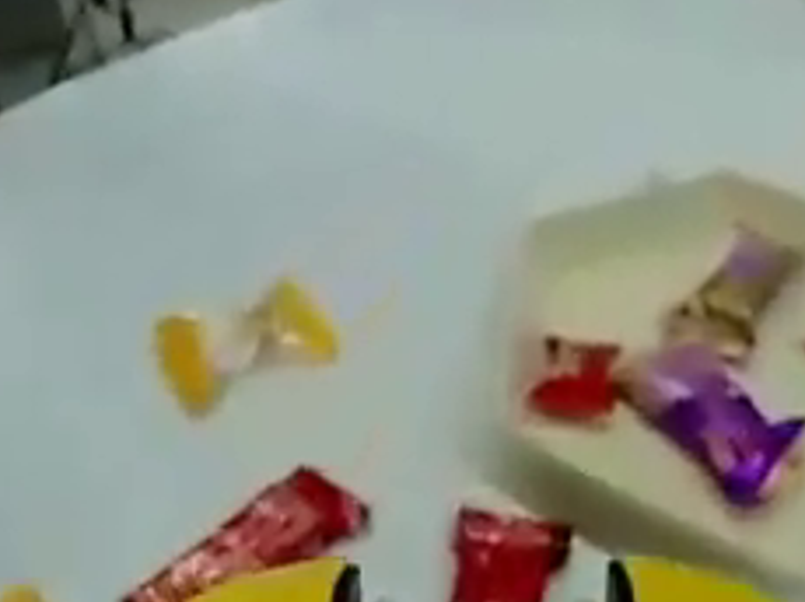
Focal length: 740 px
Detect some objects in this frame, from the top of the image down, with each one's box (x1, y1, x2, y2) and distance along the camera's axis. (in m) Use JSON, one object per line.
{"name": "brown wrapped candy", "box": [665, 228, 805, 364], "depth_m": 0.293}
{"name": "yellow wrapped candy", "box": [154, 280, 340, 416], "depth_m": 0.278}
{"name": "red candy bar", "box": [525, 336, 620, 424], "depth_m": 0.261}

